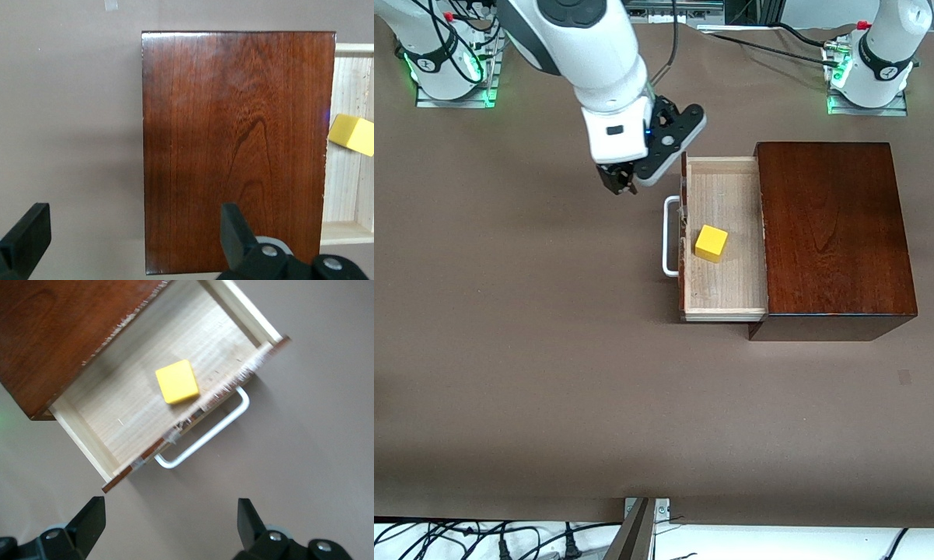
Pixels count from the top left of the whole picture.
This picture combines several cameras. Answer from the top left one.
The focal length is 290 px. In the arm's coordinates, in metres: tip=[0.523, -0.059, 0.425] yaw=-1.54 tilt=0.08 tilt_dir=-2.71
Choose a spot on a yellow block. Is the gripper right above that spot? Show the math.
Yellow block: at (356, 134)
Where the gripper would land: (141, 123)
Gap right in the image ≈ 0.331 m
Gap up in the image ≈ -0.039 m
Image right, in the arm's axes = (cos(yaw), sin(yaw)) = (cos(-1.54), sin(-1.54)) = (0.031, -1.000)
Image up, in the arm's axes = (-sin(yaw), cos(yaw)) = (1.000, 0.031)
Move = gap right * image right + gap up * image up = 0.331 * (0.031, -1.000) + (-0.039) * (1.000, 0.031) = (-0.029, -0.332) m
Target = tip + move = (0.523, -0.059) + (-0.029, -0.332) = (0.494, -0.391) m
Distance to move = sqrt((-0.029)^2 + (-0.332)^2) = 0.333 m
Lined up (within 0.02 m)? 0.333 >= 0.02, so no
